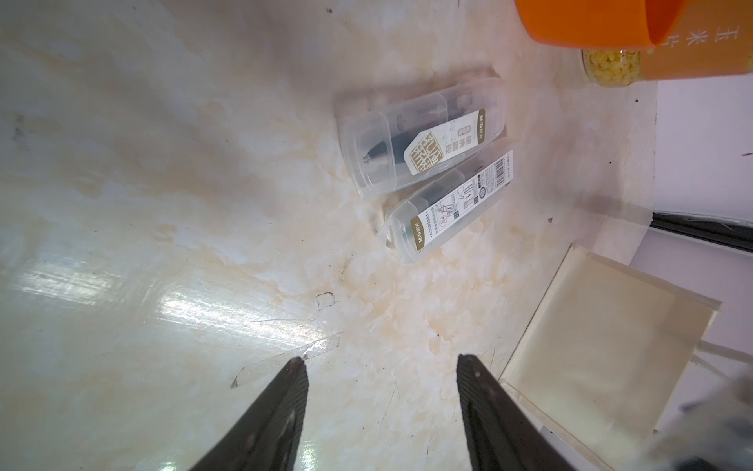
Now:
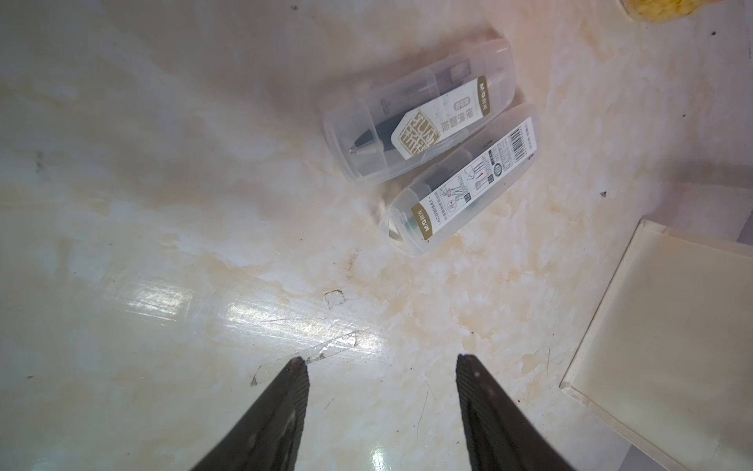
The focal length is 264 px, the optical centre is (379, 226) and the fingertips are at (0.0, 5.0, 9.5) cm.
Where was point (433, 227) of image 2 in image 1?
[425, 239]
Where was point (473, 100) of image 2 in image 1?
[473, 129]
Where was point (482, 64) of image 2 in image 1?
[482, 98]
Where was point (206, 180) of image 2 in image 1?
[214, 171]
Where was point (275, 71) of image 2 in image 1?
[302, 70]
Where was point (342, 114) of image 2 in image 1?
[362, 123]
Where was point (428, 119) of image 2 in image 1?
[436, 140]
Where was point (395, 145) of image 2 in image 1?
[405, 160]
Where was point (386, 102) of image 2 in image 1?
[401, 119]
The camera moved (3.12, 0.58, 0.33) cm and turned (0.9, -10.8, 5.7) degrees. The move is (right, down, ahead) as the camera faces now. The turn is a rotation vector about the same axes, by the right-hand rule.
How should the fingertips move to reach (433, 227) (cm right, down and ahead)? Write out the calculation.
Same point in image 1: (425, 239)
Lens distortion: small
With the camera's turn undone = (425, 239) rotated by (-0.9, 10.8, -5.7) degrees = (480, 237)
Shift in x = 480 - 433 = 47 px
Pixels from centre = 480 - 379 = 101 px
Depth = (focal length × move right - pixels from centre × move ahead) / shift = (264 × 3.12 - 101 × 0.33) / 47 = (823.68 - 33.33) / 47 = 790.35 / 47 = 16.8 cm
Right of the camera = (x - centre x) × depth / focal length = (433 - 379) × 16.8 / 264 = 3.4 cm
Down from the camera = (y - centre y) × depth / focal length = (227 - 226) × 16.8 / 264 = 0.1 cm
Offset = (right, down, depth) - fingertips = (3.4, 0.1, 16.8) - (0.0, 5.0, 9.5) = (3.4, -4.9, 7.3) cm
Is that point where the fingertips would close? no
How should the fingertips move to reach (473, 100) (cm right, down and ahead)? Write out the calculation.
Same point in image 1: (473, 129)
Lens distortion: small
With the camera's turn undone = (473, 129) rotated by (-0.9, 10.8, -5.7) degrees = (522, 113)
Shift in x = 522 - 473 = 49 px
Pixels from centre = 522 - 379 = 143 px
Depth = (focal length × move right - pixels from centre × move ahead) / shift = (264 × 3.12 - 143 × 0.33) / 49 = (823.68 - 47.19) / 49 = 776.49 / 49 = 15.8 cm
Right of the camera ≈ 5.7 cm
Down from the camera ≈ -7.1 cm
Offset = (right, down, depth) - fingertips = (5.7, -7.1, 15.8) - (0.0, 5.0, 9.5) = (5.7, -12.1, 6.3) cm
Is that point where the fingertips would close? no
